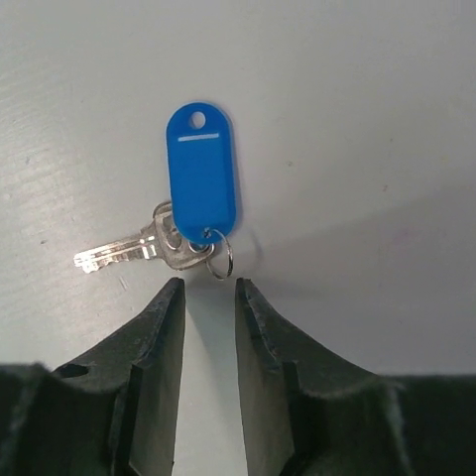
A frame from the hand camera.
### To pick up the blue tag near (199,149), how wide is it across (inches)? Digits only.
0.9

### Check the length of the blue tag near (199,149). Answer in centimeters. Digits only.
5.0

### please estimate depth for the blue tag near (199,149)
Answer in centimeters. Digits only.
14.9

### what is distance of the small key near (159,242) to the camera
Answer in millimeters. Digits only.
156

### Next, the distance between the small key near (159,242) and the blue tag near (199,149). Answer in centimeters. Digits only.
3.6

